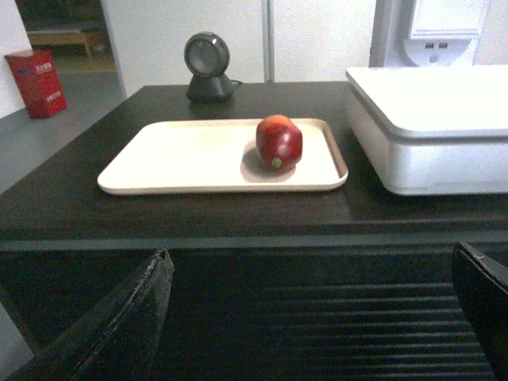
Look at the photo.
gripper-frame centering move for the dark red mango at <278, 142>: Left by 1 cm and down by 9 cm.
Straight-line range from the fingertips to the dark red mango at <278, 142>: 31 cm.
